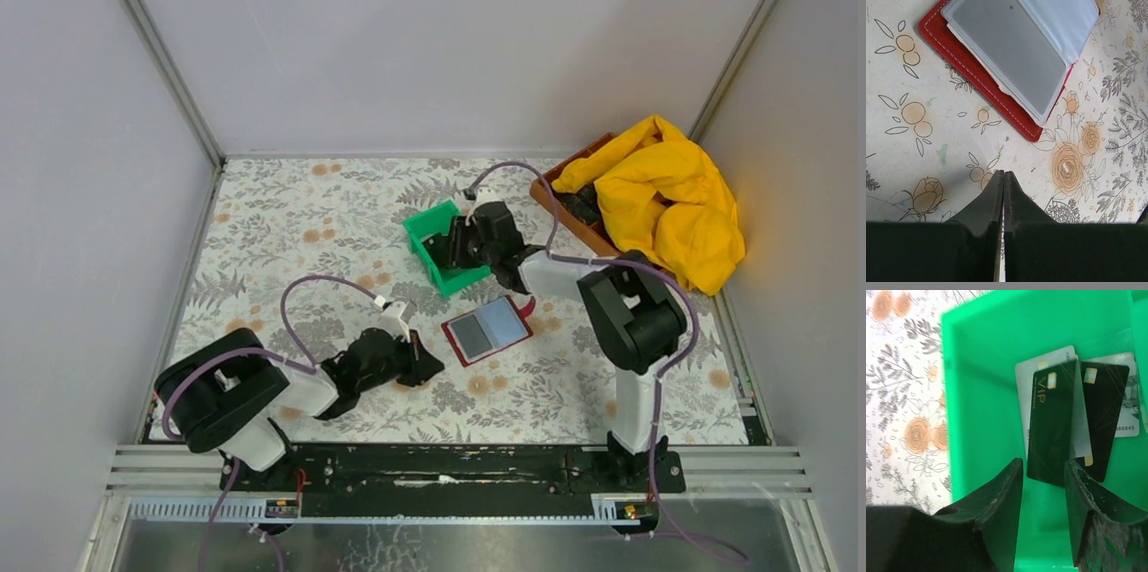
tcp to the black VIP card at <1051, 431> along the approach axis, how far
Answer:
Around 1.5 inches forward.
